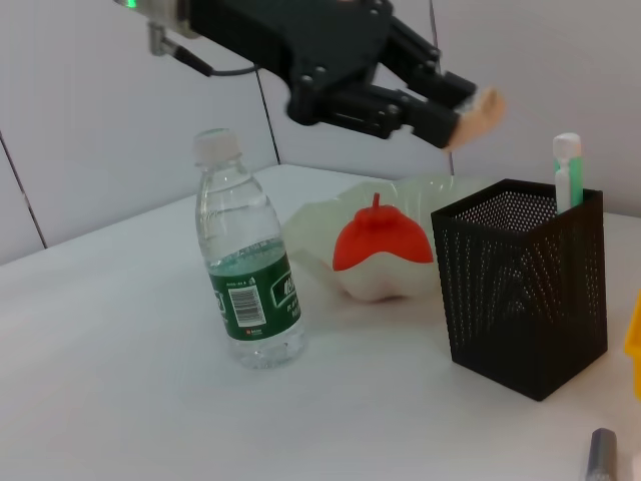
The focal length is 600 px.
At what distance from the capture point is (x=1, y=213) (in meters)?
0.850

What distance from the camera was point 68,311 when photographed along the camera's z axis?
638 millimetres

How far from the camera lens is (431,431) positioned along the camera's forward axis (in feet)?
1.170

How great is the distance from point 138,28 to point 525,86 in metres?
0.570

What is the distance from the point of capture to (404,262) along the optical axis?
18.01 inches

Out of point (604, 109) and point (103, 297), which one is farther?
point (103, 297)

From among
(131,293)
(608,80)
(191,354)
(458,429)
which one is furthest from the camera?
(131,293)

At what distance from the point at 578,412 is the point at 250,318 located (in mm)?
221

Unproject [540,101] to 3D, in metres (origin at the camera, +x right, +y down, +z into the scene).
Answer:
(0.220, -0.145, 0.632)

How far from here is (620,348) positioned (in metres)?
0.393

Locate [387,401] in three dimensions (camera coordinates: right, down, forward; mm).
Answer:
(39, 103, 391)

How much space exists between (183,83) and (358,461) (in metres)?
0.753

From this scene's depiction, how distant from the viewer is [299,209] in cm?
61.2

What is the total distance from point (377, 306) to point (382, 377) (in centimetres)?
10.4

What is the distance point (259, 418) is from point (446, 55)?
1.591 ft

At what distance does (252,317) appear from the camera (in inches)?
17.19

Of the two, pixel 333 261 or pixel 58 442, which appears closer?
pixel 58 442

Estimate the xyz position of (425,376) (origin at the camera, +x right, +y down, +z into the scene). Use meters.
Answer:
(0.066, 0.090, 0.409)

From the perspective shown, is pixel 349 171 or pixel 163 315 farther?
pixel 349 171

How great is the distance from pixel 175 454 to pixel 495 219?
0.257m

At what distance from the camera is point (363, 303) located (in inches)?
20.58

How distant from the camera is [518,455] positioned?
1.069 feet

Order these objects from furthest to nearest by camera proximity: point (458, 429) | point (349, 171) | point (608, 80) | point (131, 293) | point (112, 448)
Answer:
point (349, 171) → point (131, 293) → point (608, 80) → point (112, 448) → point (458, 429)
